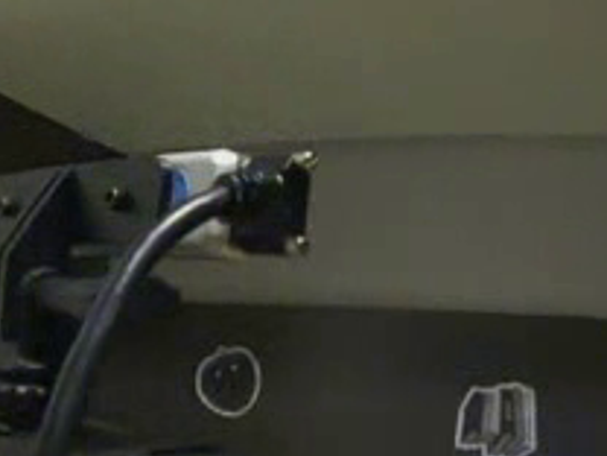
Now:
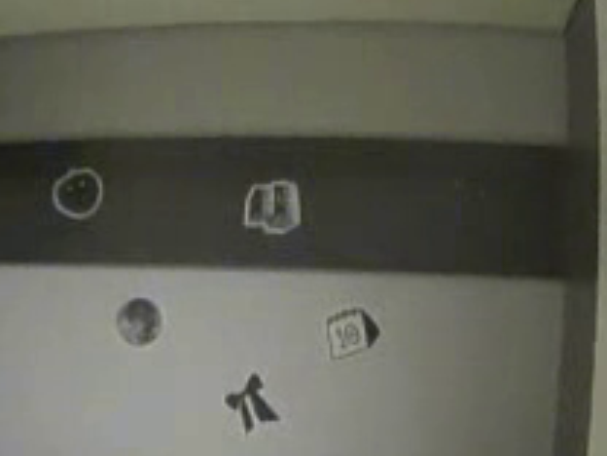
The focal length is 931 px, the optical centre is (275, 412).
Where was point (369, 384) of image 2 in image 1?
out of view
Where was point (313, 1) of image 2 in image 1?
[558, 99]
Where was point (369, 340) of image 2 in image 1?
out of view
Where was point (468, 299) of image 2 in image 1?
out of view
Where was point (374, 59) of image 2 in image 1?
out of view
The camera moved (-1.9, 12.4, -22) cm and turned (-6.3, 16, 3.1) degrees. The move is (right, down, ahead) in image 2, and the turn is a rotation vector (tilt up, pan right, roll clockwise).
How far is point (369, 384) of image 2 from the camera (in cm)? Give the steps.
Match in image 1: out of view, so can't triangulate
Depth ≈ 69.0 cm
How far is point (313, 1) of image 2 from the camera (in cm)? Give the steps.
Match in image 1: (558, 99)
Lens distortion: too large to triangulate
Depth ≈ 63.2 cm
